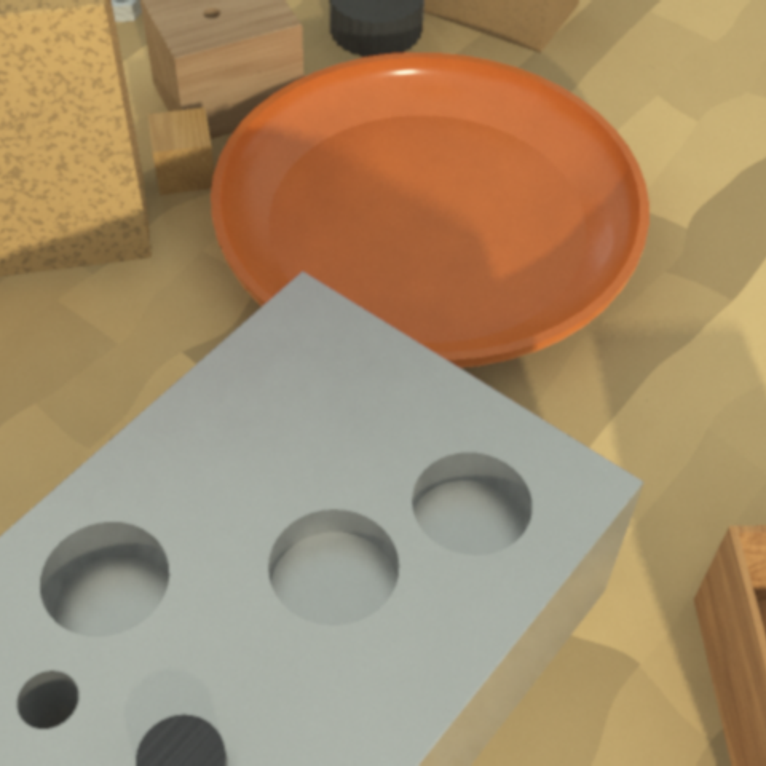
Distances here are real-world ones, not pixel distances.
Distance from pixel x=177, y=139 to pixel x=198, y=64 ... 3.8 centimeters
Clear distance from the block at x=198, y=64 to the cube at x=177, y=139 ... 0.5 centimeters
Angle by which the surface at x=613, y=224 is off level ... 30°
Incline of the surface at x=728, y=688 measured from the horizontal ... 90°
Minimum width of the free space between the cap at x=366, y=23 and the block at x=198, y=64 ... 3.7 centimeters
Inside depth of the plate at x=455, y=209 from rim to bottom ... 2.0 centimeters
